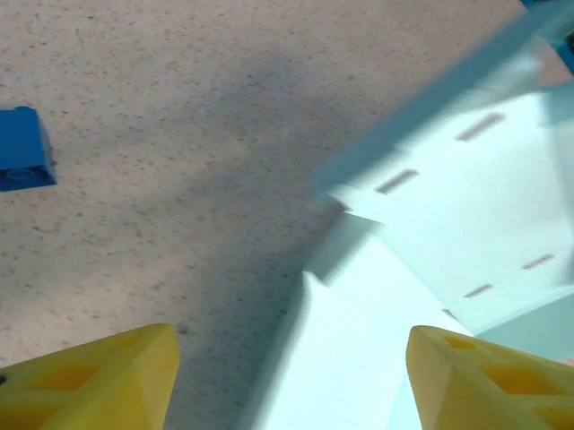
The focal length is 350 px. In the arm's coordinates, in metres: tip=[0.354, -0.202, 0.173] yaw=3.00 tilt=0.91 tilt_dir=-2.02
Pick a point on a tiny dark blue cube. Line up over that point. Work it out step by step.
Tiny dark blue cube: at (22, 161)
Going straight down, the gripper lands at: (205, 346)
Offset right in the image ≈ -0.119 m
Offset up in the image ≈ 0.098 m
Image right, in the arm's axes = (cos(yaw), sin(yaw)) = (cos(3.00), sin(3.00)) = (-0.990, 0.141)
Image up, in the arm's axes = (-sin(yaw), cos(yaw)) = (-0.141, -0.990)
Move = offset right × image right + offset up × image up = -0.119 × (-0.990, 0.141) + 0.098 × (-0.141, -0.990) = (0.104, -0.114) m
New position = tip + move = (0.354, -0.202) + (0.104, -0.114) = (0.458, -0.316) m
Length of the move = √(0.104² + (-0.114)²) = 0.154 m
Lined up before moving (within 0.02 m)? 0.154 ≥ 0.02, so no
